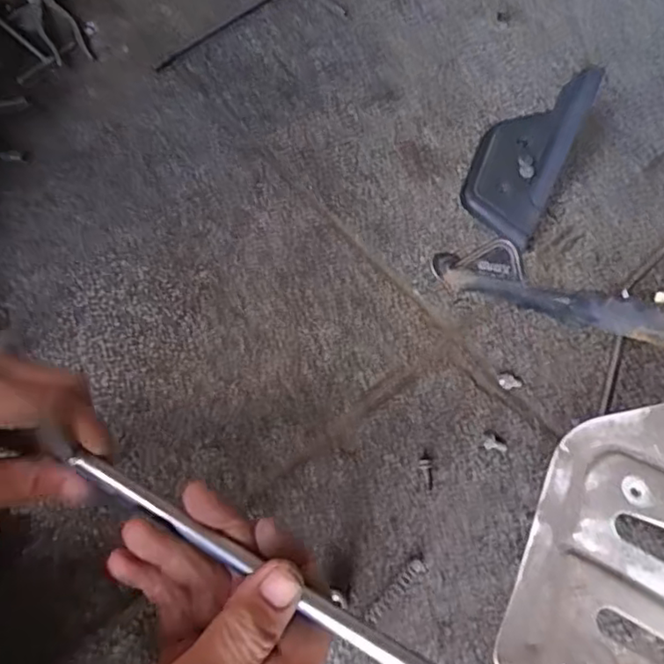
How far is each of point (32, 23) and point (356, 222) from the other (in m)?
0.59

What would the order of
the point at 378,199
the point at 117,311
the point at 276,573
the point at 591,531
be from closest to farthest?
the point at 276,573
the point at 591,531
the point at 117,311
the point at 378,199

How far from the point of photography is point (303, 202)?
0.71m

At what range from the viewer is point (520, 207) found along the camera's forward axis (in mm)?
706

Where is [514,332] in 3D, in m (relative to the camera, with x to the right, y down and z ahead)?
(0.189, 0.000, 0.654)

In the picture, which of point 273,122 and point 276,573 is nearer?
point 276,573

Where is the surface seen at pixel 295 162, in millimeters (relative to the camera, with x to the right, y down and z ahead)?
(-44, -208, 741)

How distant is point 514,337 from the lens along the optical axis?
2.141 feet

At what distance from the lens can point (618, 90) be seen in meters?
0.80

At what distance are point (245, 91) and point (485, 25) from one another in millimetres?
355

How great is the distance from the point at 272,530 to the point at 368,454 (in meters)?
0.35

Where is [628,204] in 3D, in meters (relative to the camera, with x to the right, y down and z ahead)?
(0.348, -0.151, 0.734)

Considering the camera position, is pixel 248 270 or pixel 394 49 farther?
pixel 394 49

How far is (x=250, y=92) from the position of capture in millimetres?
797

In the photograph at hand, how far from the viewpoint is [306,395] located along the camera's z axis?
24.37 inches

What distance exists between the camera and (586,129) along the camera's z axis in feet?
2.53

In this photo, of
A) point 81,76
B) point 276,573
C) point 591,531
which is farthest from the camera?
point 81,76

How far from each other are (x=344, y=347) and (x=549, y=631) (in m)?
0.41

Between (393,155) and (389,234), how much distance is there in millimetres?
113

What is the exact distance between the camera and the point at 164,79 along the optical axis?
2.640 ft

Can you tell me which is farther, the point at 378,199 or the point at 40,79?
the point at 40,79

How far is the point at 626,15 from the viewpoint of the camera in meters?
0.87

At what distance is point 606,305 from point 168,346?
1.363ft
